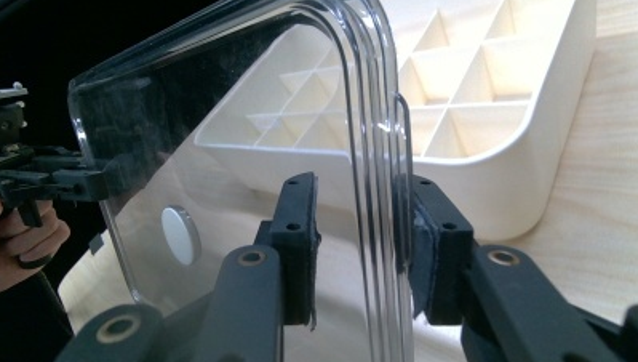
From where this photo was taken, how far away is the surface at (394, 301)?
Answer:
9.2cm
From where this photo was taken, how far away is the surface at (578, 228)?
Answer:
17.5cm
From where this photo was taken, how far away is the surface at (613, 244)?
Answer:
16.2cm
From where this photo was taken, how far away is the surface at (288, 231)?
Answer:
7.5cm
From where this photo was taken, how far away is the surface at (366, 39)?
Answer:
8.2cm
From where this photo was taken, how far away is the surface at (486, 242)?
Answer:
19.5cm
